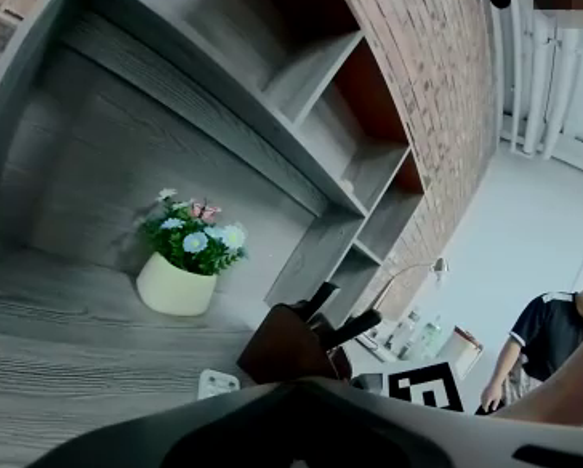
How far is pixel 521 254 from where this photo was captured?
145.8cm

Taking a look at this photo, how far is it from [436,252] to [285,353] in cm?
181.4

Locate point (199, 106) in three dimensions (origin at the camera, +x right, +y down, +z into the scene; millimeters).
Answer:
(-139, -197, 345)

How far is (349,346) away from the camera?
2.238ft

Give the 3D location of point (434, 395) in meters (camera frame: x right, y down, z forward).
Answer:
(0.103, 0.112, 0.134)

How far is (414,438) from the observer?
0.042 m

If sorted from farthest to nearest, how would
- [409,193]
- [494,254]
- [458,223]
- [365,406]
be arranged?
[458,223], [494,254], [409,193], [365,406]

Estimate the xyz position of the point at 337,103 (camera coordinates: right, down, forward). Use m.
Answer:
(0.103, -0.305, 0.534)

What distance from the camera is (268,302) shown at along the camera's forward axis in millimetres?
643

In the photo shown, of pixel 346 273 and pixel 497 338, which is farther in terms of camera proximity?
pixel 497 338

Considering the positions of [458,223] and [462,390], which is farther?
[458,223]

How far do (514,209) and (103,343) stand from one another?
2.496m

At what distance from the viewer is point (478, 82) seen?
102.2 cm

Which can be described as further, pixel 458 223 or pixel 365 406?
pixel 458 223

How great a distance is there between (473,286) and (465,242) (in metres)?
0.367

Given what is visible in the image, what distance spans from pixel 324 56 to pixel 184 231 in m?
0.349

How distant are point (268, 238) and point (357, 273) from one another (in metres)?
0.369

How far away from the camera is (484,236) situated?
1.676m

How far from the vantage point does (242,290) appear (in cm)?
59.2

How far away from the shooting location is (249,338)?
1.375 feet

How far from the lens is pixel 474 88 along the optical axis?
102.0 centimetres

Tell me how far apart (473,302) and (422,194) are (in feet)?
4.702

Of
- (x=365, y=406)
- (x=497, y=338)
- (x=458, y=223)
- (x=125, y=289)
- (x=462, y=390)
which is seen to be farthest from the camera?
(x=458, y=223)
